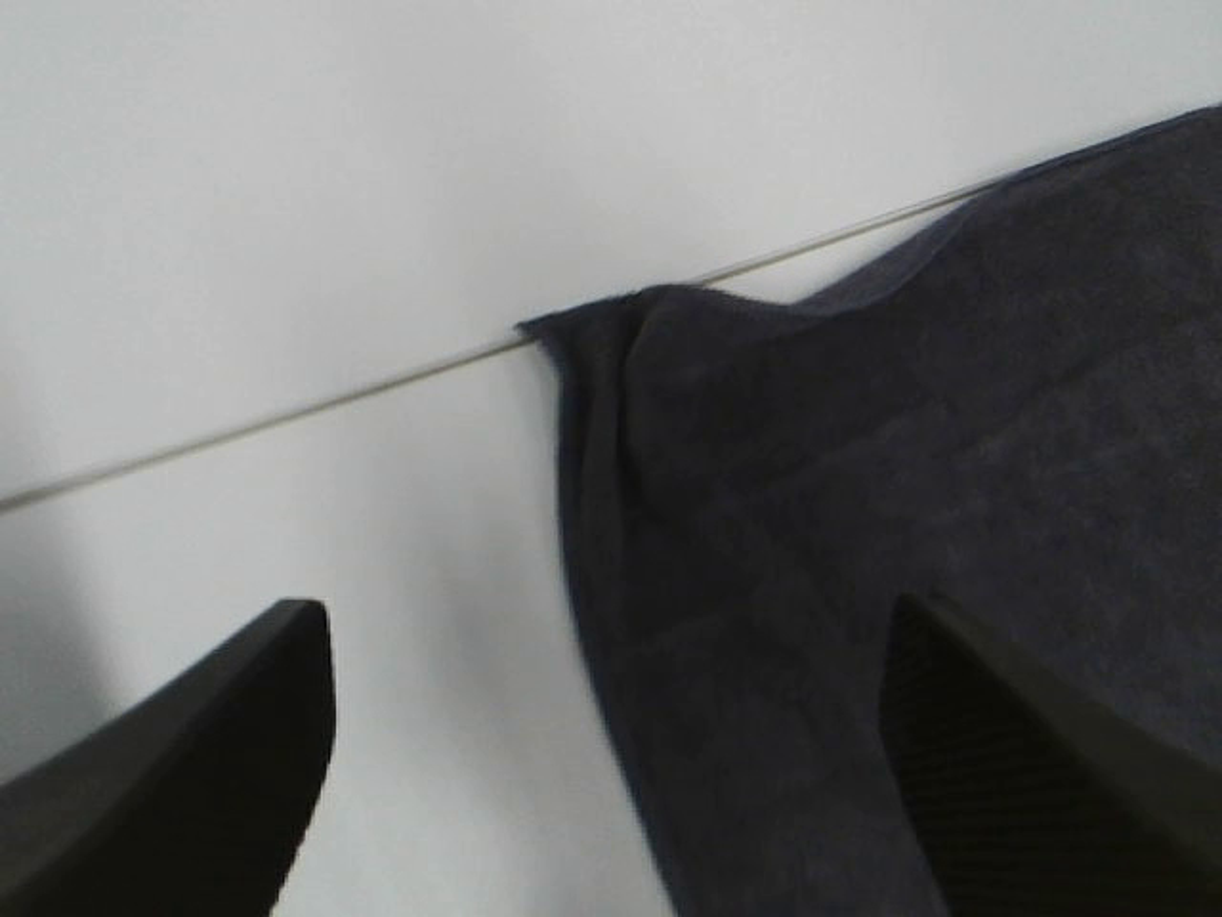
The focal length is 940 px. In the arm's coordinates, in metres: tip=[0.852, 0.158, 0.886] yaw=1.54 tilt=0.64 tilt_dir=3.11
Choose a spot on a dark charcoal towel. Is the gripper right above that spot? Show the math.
Dark charcoal towel: pixel (982, 421)
Going straight down, the gripper lands at: (591, 673)
Offset right in the image: about 0.123 m
Offset up in the image: about 0.079 m
Image right, in the arm's axes = (cos(yaw), sin(yaw)) = (cos(1.54), sin(1.54)) = (0.031, 1.000)
Image up, in the arm's axes = (-sin(yaw), cos(yaw)) = (-1.000, 0.031)
Move = offset right * image right + offset up * image up = 0.123 * (0.031, 1.000) + 0.079 * (-1.000, 0.031) = (-0.075, 0.125) m
New position = tip + move = (0.852, 0.158) + (-0.075, 0.125) = (0.777, 0.283) m
Distance to move = sqrt((-0.075)^2 + 0.125^2) = 0.146 m
Lined up (within 0.02 m)? 0.146 >= 0.02, so no
